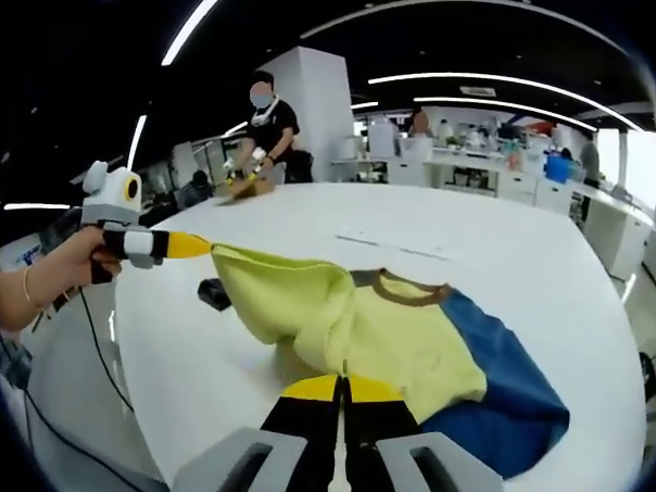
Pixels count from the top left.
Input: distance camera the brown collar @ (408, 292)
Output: Approx. 342 mm
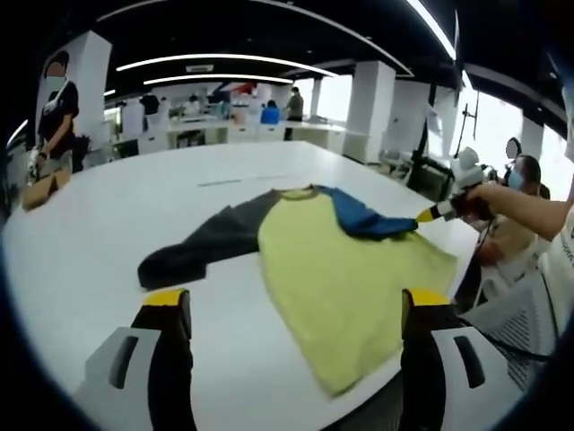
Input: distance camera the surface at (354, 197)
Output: Approx. 525 mm
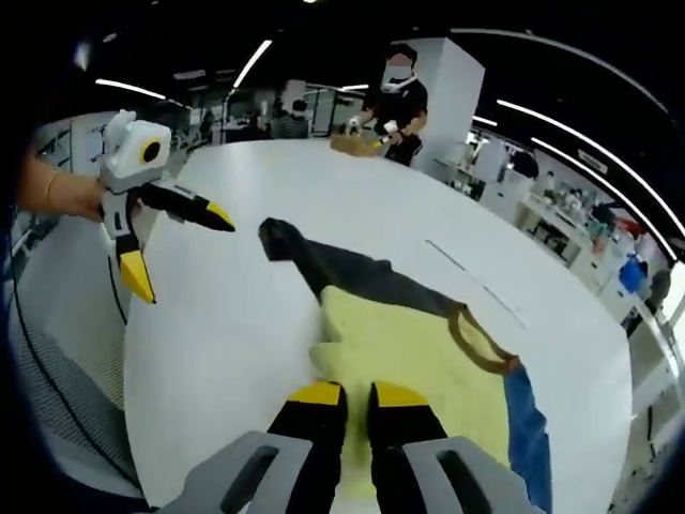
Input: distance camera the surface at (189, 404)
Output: Approx. 148 mm
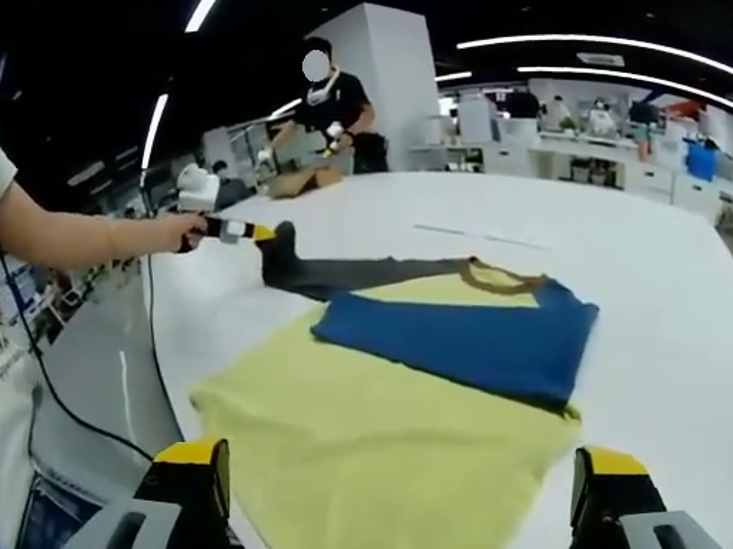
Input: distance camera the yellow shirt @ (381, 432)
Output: Approx. 230 mm
